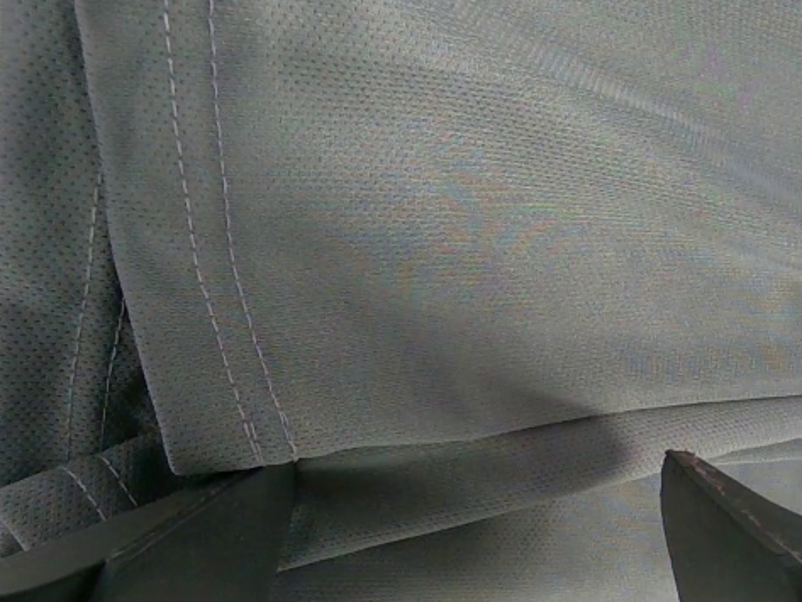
Tell me how much farther the gripper must advance to line up with the fabric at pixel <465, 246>.
0.7 inches
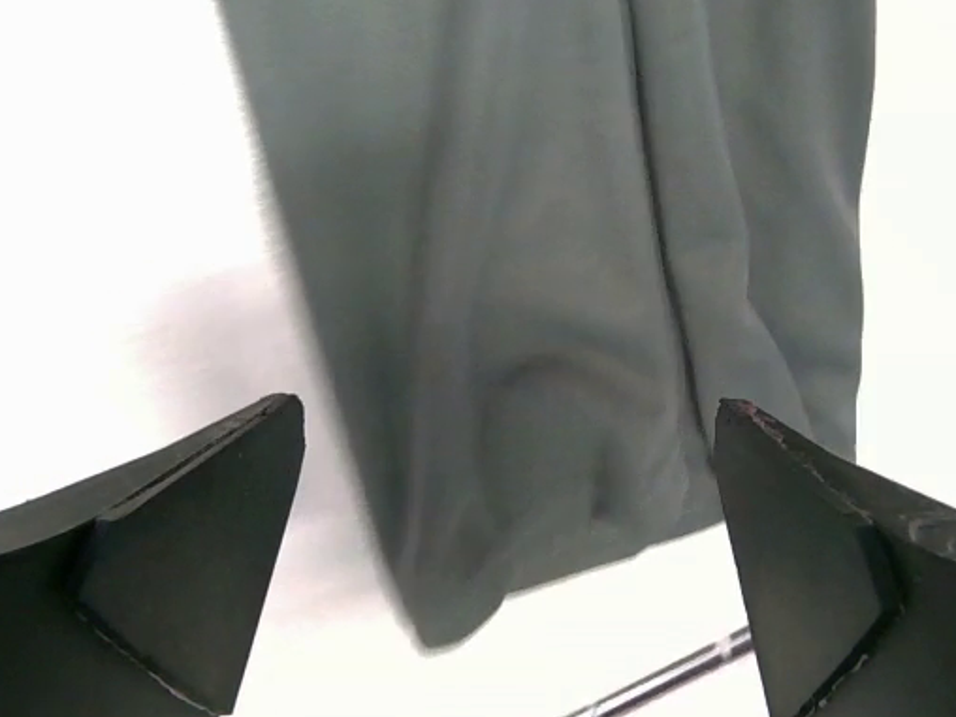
Tell me how much farther the gripper must advance to line up with the fabric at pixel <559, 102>.
A. 2.1 inches
B. 4.5 inches
C. 1.0 inches
D. 9.7 inches
B
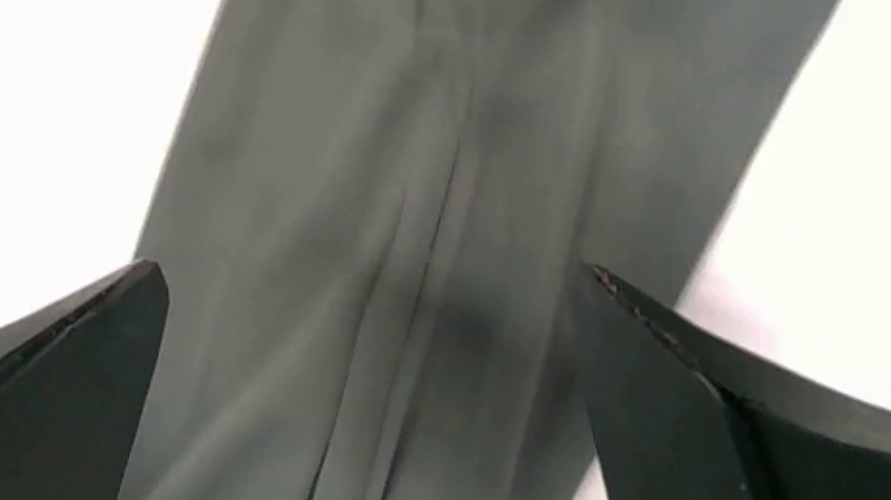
Tell me how much farther the gripper must advance to line up with the fabric at pixel <507, 49>.
A. 4.9 inches
B. 10.5 inches
C. 7.2 inches
D. 15.3 inches
A
